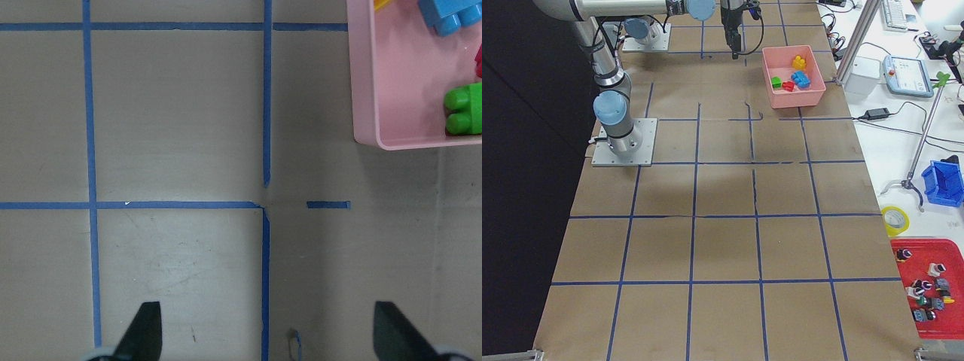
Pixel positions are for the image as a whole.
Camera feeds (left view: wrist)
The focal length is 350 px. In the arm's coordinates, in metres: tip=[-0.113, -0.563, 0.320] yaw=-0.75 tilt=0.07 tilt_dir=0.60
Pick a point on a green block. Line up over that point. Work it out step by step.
Green block: at (466, 109)
Spot straight below the gripper: (250, 213)
Error right in the picture ≈ 0.278 m
Error up in the picture ≈ 0.132 m
Picture right, in the arm's axes = (cos(yaw), sin(yaw)) = (cos(-0.75), sin(-0.75)) = (0.732, -0.682)
Picture up, in the arm's axes = (-sin(yaw), cos(yaw)) = (0.682, 0.732)
Move = error right · picture right + error up · picture up = 0.278 · (0.732, -0.682) + 0.132 · (0.682, 0.732) = (0.294, -0.093) m
Goal = tip + move = (-0.113, -0.563) + (0.294, -0.093) = (0.181, -0.656) m
Distance to move = √(0.294² + (-0.093)²) = 0.308 m
Lined up before moving (within 0.02 m)? 0.308 ≥ 0.02, so no
